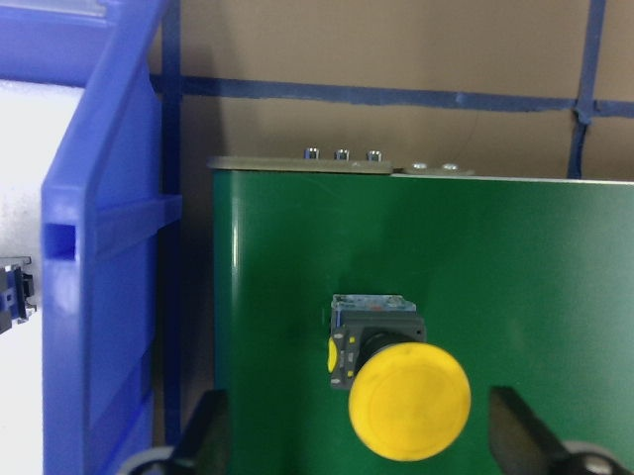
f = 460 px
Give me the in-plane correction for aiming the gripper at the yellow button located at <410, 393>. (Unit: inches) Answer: Right: 0.7in; up: 0.2in
